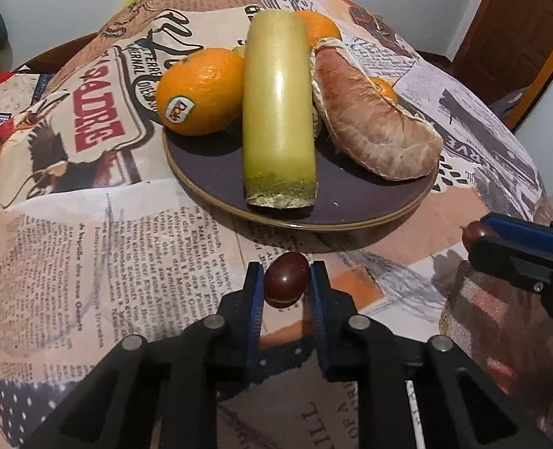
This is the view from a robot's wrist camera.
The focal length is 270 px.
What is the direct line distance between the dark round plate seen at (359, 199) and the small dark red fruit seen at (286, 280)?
The direct distance between the dark round plate seen at (359, 199) and the small dark red fruit seen at (286, 280) works out to 0.065 m.
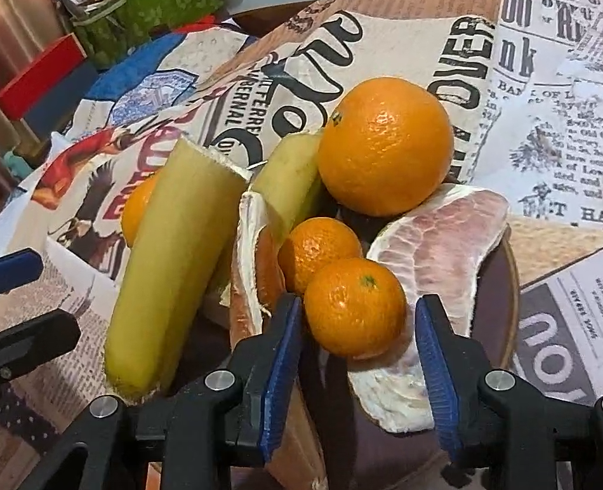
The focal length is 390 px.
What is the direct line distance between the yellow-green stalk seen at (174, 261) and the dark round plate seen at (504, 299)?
The direct distance between the yellow-green stalk seen at (174, 261) and the dark round plate seen at (504, 299) works out to 0.124 m.
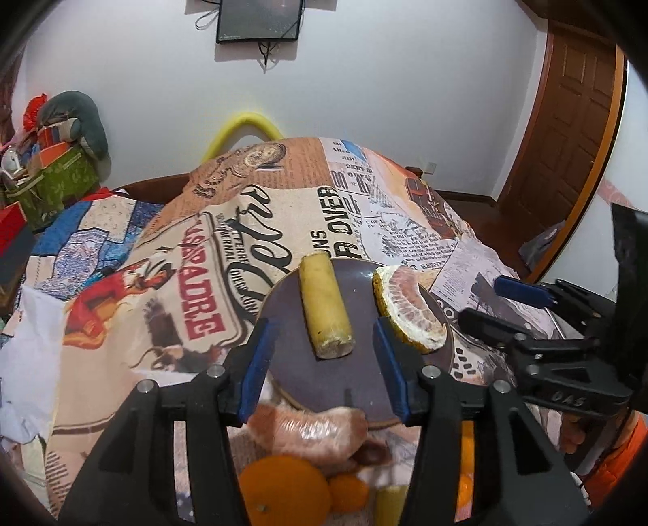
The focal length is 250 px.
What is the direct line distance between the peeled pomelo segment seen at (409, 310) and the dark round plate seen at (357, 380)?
The direct distance between the peeled pomelo segment seen at (409, 310) and the dark round plate seen at (357, 380) works out to 0.089 m.
